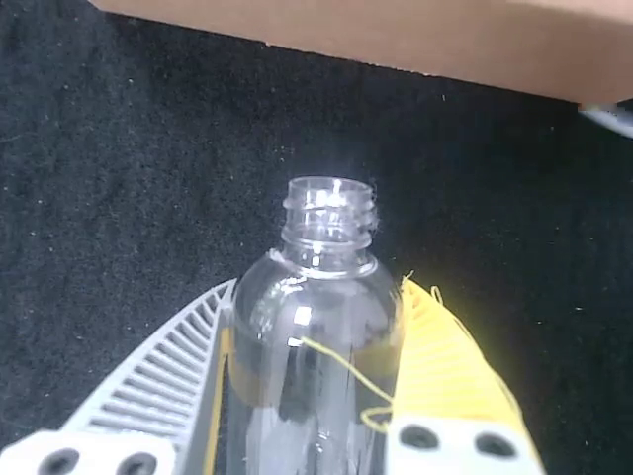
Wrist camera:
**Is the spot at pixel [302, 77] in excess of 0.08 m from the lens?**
yes

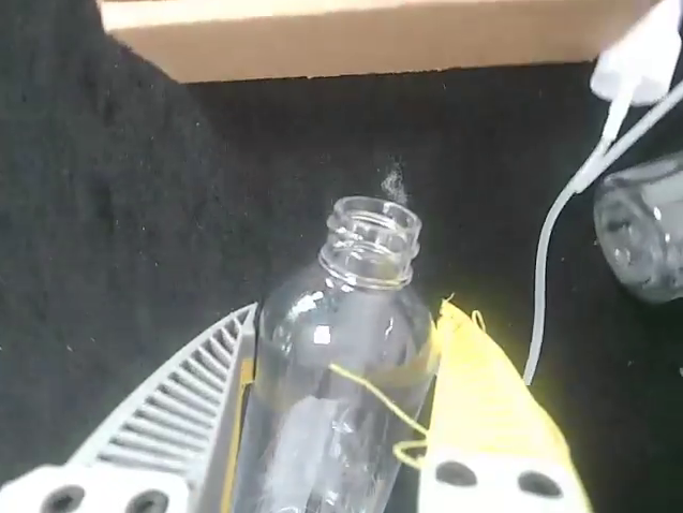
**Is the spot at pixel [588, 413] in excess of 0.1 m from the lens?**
yes

